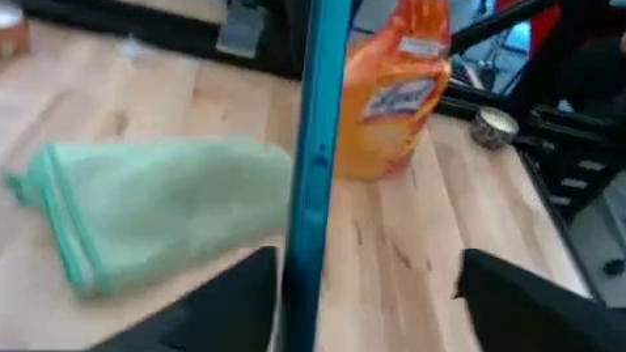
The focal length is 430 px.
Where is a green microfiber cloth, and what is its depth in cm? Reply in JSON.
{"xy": [151, 206], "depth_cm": 32.9}
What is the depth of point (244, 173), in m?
0.370
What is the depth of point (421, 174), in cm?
52.6
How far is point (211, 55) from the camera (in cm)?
57.1
